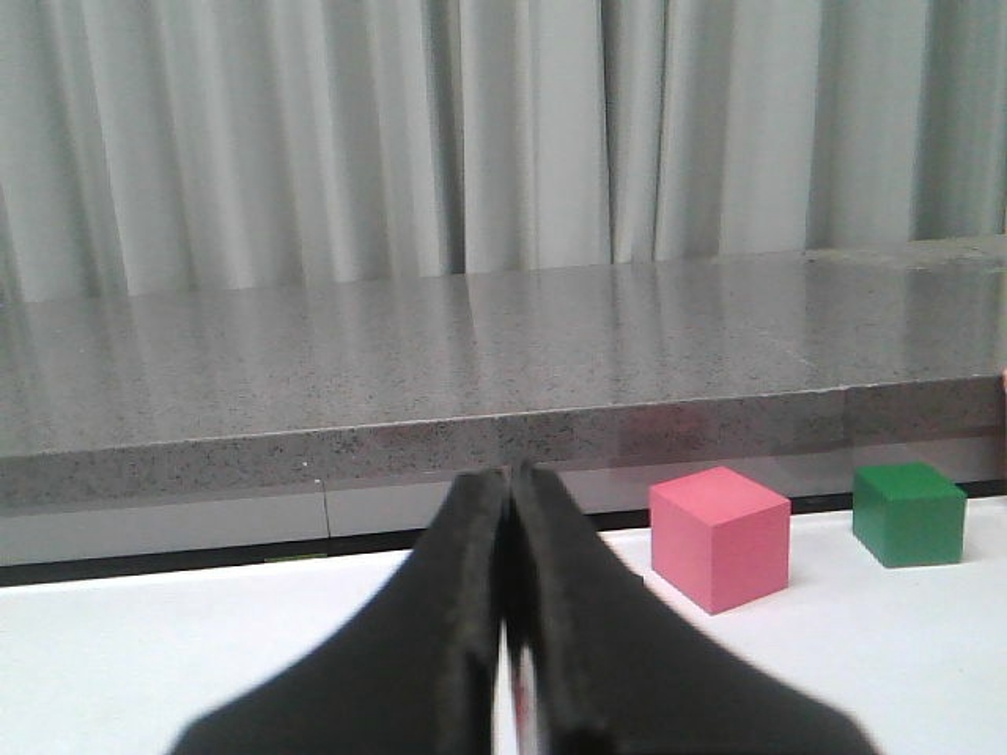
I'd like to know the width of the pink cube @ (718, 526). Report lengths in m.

I'd estimate 0.082 meters.

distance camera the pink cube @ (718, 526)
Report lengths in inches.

17.5 inches from the camera.

